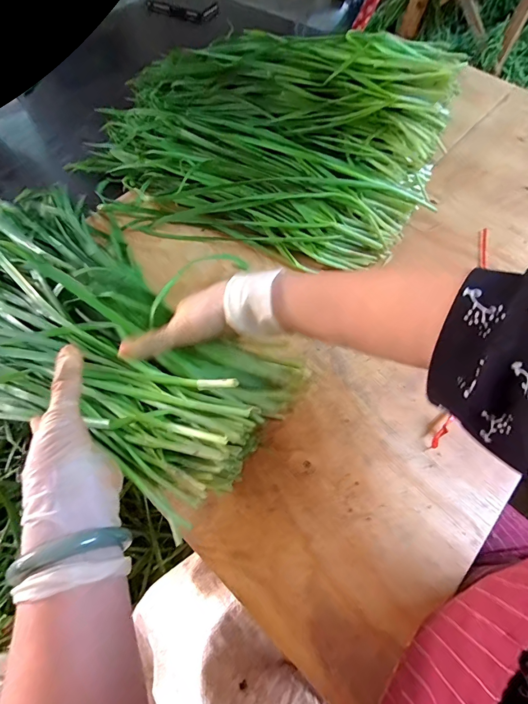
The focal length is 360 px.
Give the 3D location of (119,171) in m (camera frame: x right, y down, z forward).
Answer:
(-0.224, -0.279, 0.559)

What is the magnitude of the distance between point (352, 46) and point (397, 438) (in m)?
0.450

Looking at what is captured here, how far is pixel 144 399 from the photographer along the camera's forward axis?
301 millimetres

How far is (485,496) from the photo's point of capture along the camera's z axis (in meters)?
0.355

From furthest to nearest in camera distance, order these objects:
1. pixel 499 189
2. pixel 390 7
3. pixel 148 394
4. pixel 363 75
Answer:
pixel 390 7, pixel 499 189, pixel 363 75, pixel 148 394

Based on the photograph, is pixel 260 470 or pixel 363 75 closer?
pixel 260 470

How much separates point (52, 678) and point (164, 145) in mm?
585

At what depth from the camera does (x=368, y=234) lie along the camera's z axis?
464mm

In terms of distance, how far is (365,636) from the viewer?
303 millimetres

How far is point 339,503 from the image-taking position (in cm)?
34.9

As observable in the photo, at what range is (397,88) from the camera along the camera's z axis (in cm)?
42.7

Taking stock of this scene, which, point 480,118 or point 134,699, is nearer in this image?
point 134,699

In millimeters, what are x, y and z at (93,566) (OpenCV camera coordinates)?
(-100, 126, 212)

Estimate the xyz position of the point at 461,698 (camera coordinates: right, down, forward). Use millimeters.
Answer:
(90, 158, 165)

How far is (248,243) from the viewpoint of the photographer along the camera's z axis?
0.486m

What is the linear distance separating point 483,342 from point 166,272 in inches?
14.93

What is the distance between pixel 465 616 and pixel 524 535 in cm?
22.2

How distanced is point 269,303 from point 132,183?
0.401 metres

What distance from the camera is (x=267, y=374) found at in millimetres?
326

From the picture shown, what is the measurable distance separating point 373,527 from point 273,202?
1.283ft

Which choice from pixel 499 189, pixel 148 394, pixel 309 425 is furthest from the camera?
pixel 499 189

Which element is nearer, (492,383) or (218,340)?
(492,383)

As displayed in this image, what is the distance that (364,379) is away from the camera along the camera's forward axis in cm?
40.5
